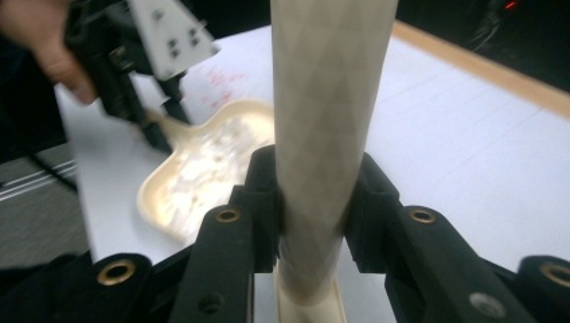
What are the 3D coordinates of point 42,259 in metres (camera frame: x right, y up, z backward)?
(-0.777, -0.314, -0.931)

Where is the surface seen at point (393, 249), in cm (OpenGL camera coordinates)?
(2.8, -2.2, -7.4)

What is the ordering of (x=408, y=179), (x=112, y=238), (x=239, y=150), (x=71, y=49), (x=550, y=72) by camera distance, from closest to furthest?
(x=71, y=49) < (x=112, y=238) < (x=408, y=179) < (x=239, y=150) < (x=550, y=72)

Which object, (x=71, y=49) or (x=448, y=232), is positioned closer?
(x=448, y=232)

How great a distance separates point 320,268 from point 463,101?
360 mm

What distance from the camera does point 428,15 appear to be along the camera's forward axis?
127.4cm

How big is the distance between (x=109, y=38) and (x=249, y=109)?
15.7cm

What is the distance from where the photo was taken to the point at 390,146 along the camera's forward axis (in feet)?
1.02

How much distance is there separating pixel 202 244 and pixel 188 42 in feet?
0.61

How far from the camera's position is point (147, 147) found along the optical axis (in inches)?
12.04

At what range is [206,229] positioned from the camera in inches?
2.64

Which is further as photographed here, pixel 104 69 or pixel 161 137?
pixel 161 137

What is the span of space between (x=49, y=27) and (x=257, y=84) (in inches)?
8.82

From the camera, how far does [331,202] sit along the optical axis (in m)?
0.08

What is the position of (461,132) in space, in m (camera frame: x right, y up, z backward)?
(0.199, 0.032, -0.327)

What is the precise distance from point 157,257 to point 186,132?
12.5 centimetres

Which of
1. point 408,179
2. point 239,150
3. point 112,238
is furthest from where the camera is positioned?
point 239,150

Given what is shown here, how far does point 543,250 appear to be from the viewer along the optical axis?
0.756 ft

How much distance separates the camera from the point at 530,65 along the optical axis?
155.7 centimetres

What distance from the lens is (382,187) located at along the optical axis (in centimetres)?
7.8

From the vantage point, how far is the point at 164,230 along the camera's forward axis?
0.24 metres

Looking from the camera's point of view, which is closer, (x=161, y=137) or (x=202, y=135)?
(x=161, y=137)

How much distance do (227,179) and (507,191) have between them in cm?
26.1
